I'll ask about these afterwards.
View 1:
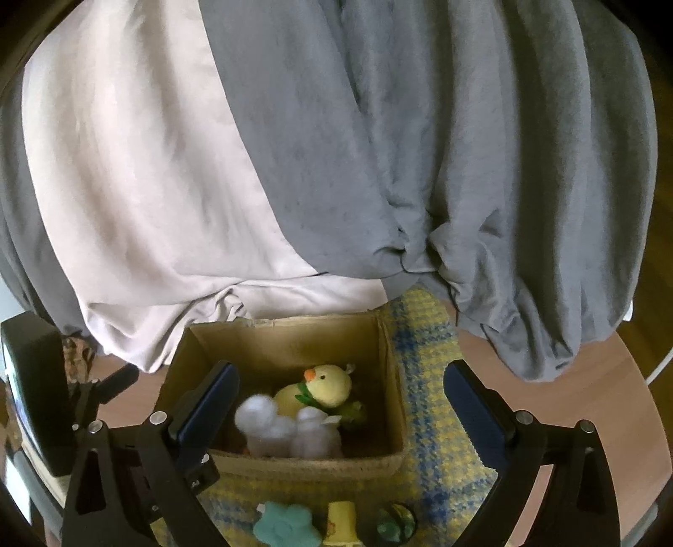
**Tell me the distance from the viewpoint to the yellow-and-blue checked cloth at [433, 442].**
277 millimetres

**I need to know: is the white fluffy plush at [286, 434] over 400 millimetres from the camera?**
No

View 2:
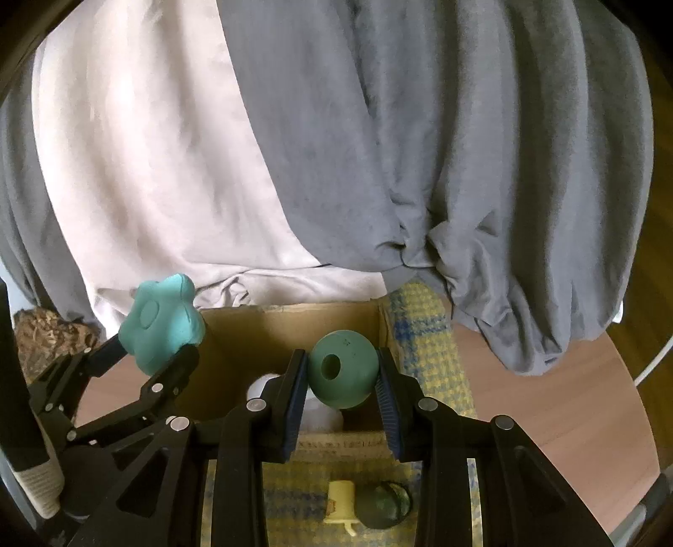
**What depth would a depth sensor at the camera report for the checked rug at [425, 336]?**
425 millimetres

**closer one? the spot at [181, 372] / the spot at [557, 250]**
The spot at [181, 372]

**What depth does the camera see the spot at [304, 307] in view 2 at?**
295 millimetres

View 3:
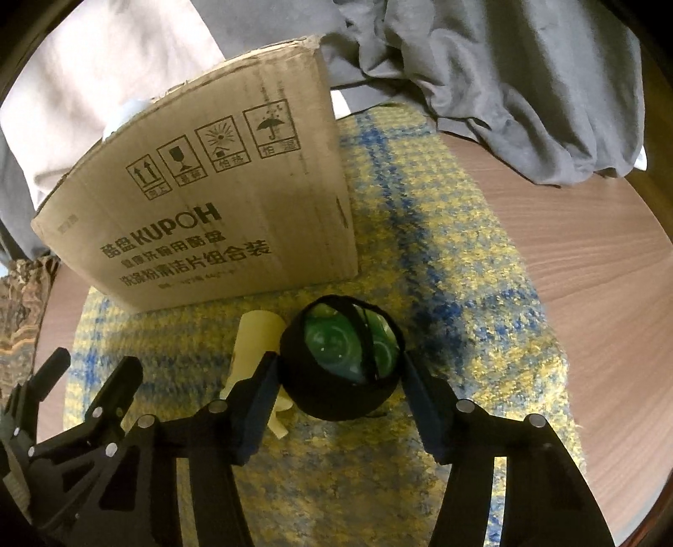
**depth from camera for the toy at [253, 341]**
140 millimetres

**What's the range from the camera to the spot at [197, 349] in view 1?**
287 millimetres

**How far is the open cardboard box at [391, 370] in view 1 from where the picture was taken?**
224 millimetres

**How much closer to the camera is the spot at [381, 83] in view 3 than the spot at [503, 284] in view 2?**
81 millimetres

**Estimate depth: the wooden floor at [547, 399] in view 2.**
296 millimetres

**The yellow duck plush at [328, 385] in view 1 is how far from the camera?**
279 millimetres

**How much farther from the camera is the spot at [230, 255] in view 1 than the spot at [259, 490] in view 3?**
258 millimetres

